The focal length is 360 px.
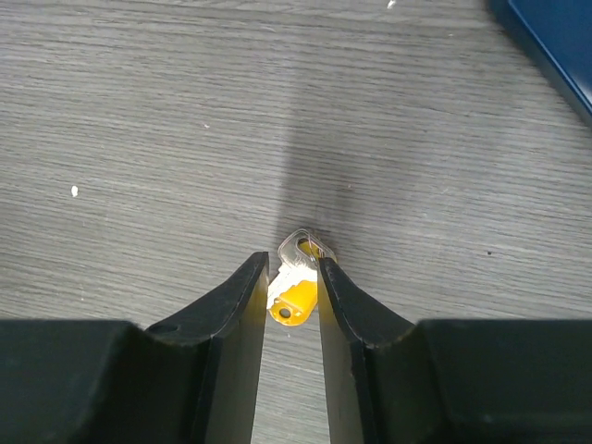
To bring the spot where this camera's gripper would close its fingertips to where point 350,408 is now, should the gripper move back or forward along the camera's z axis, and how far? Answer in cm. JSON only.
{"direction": "back", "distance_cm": 8.4}

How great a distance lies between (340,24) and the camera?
5.64 inches

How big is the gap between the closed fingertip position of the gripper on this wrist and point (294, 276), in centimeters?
2.5

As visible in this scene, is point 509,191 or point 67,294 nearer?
point 509,191

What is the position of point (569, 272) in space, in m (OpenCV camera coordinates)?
(0.117, 0.022, 0.154)

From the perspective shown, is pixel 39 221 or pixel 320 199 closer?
pixel 320 199

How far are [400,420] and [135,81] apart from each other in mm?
172

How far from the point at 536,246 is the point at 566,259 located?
0.013 metres

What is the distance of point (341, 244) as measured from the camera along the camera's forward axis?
0.168 m

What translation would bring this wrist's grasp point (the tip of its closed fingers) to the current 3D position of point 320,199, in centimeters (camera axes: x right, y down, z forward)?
(1.3, -2.8, 1.5)

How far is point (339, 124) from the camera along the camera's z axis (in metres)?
0.154

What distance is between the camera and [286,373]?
0.635 ft

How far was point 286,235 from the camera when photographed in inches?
6.77

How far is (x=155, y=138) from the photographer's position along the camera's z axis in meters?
0.170

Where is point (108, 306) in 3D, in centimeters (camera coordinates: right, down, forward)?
(-10.6, 4.8, 20.3)

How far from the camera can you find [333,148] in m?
0.157

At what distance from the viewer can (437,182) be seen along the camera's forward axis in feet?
0.502

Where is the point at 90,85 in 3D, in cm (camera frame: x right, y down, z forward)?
(-9.7, -6.4, 16.9)

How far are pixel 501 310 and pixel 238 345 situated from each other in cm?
13.6

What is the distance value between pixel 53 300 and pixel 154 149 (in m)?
0.115

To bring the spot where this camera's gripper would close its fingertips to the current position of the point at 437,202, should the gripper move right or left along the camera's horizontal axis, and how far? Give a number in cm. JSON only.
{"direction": "right", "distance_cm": 6.3}

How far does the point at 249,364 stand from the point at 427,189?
104mm

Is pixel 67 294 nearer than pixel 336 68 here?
No

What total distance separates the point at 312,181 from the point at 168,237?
0.079m

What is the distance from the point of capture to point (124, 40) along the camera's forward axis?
160 mm
